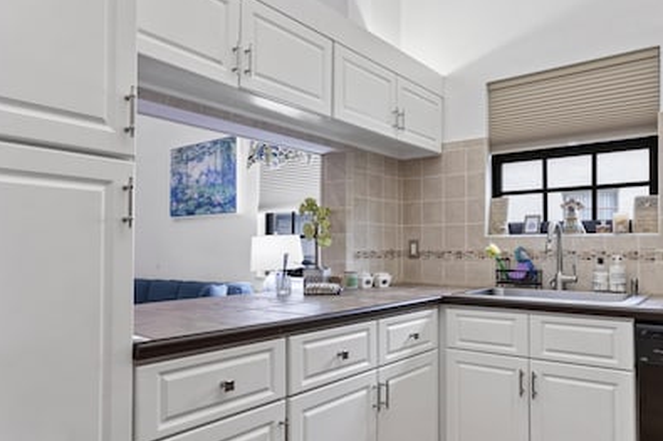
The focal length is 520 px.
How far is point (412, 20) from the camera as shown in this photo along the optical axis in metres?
3.50

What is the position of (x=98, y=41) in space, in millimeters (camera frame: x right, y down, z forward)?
(-521, -407, 1241)

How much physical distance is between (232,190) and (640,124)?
3.27 metres

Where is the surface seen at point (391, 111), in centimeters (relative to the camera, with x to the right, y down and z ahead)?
(33, -58, 276)

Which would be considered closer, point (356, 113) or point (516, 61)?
point (356, 113)

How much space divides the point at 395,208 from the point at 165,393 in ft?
7.29

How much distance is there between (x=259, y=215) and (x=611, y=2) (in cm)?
313

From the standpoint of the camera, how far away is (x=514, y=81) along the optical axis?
9.91 ft

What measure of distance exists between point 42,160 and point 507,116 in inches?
101

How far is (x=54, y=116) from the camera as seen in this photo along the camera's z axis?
1.17 metres

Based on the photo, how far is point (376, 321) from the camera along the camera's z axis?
2.10 m

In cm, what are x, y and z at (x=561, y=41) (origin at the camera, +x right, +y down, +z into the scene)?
(131, -102, 284)

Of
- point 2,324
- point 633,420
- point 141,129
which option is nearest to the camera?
point 2,324

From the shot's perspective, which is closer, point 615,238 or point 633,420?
point 633,420

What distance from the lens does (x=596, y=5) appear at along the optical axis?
2.73 metres

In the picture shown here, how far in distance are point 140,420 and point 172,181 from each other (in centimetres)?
433

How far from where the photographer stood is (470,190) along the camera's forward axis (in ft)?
10.3

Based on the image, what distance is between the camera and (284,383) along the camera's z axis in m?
1.71

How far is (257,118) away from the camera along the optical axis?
7.92 feet

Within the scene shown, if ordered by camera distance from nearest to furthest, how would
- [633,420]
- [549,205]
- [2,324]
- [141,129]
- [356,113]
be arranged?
[2,324] < [633,420] < [356,113] < [549,205] < [141,129]

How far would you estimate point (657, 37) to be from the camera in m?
2.52

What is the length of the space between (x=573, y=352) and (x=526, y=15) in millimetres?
1977
